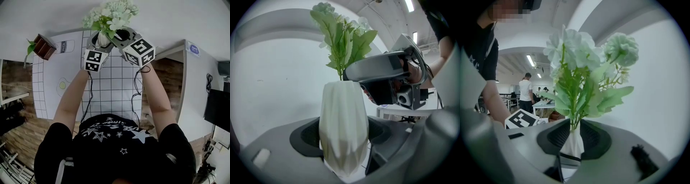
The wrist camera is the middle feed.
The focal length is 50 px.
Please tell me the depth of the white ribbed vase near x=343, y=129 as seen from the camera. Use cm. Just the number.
6
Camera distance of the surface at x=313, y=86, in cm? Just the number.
25
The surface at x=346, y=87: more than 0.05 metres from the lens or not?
Yes
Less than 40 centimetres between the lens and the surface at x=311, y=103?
Yes
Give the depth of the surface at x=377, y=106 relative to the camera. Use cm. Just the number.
61
